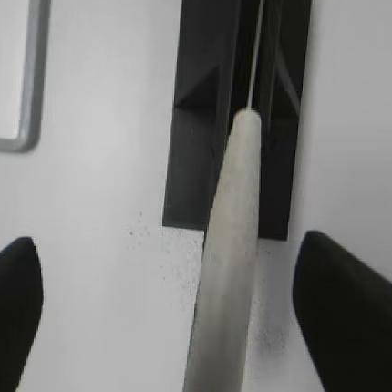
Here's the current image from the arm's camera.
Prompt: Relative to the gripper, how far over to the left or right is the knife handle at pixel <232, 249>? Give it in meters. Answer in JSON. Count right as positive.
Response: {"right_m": 0.020}

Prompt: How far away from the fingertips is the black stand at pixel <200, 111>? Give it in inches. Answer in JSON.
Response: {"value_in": 6.9}

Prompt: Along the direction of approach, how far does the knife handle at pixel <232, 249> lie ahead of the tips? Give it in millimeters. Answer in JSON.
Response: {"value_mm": 21}

